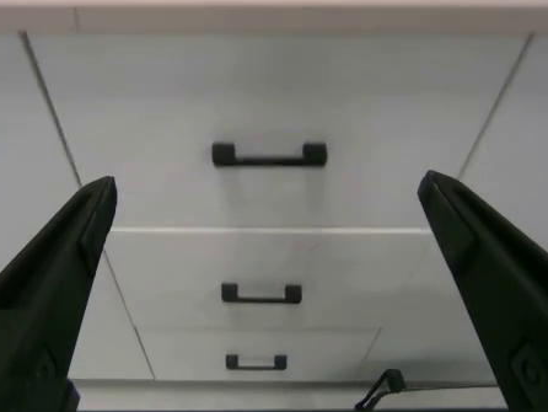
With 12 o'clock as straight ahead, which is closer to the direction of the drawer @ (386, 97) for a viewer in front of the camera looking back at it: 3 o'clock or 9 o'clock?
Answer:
9 o'clock
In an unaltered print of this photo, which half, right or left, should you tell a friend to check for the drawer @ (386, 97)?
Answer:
right
